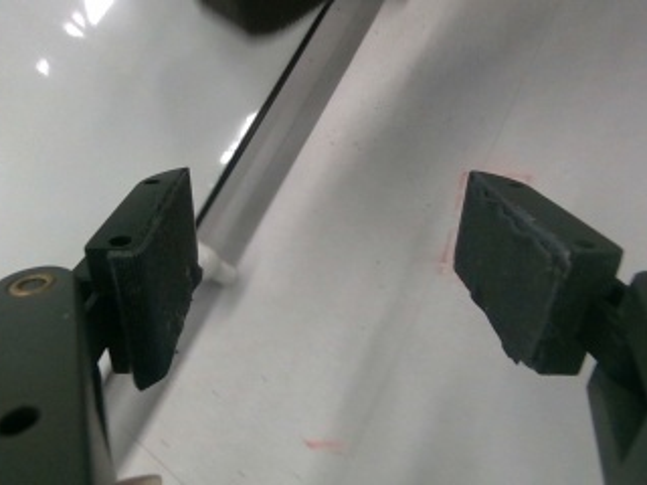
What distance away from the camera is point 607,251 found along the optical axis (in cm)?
7.6

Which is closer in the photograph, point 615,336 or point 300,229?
point 615,336

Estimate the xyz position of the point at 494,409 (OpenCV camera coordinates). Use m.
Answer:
(0.053, 0.052, 0.138)

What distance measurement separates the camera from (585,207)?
15.3 cm

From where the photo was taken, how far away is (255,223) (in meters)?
0.198

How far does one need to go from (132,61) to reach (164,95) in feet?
0.056

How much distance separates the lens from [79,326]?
0.212 ft

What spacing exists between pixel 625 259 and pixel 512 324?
0.076 m

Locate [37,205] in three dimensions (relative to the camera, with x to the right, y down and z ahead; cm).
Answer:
(-10.4, -1.4, 15.3)

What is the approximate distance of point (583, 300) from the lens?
0.261ft

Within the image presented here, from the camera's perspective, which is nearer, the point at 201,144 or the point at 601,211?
the point at 601,211

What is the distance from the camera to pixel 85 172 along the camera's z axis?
0.159 metres

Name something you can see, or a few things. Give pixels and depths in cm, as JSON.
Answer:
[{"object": "whiteboard", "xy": [25, 122], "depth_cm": 15.1}]

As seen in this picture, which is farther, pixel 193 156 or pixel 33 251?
pixel 193 156

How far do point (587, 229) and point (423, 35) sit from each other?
156mm

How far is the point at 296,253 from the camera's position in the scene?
18.5cm

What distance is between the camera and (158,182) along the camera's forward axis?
10.2cm

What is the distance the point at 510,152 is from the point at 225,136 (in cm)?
11.2
